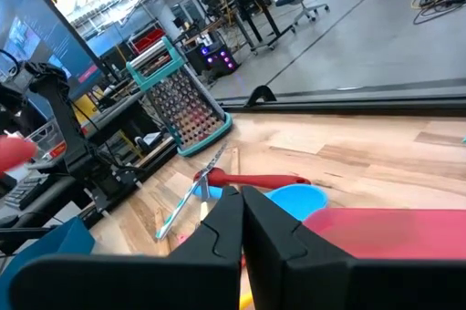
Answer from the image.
[request] Is the blue spoon found on the right side of the jaws from the camera's view? Answer in JSON.
[reply] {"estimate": true}
[request] What lateral correction lines the TCP up with the thin metal utensil at x=165, y=228 in metres? Answer in JSON. Count left as positive.
[reply] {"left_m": 0.091}
[request] For alignment with the red handle at x=266, y=181, is a rightward move of the end effector required? Answer in JSON.
[reply] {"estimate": true}
[request] Project the fingertip-to-thin metal utensil at x=165, y=228 vector onto the approach axis: how long is it in metres? Answer in JSON.
[reply] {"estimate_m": 0.314}
